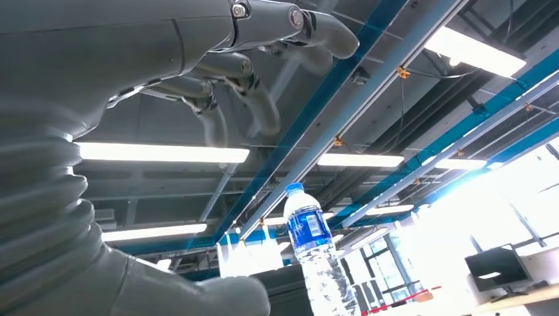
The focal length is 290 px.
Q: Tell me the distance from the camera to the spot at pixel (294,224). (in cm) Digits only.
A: 45.2
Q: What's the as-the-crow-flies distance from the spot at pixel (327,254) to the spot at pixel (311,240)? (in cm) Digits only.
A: 3.1
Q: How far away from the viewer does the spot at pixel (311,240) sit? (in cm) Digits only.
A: 43.0
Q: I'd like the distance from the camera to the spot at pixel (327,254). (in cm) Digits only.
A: 42.2
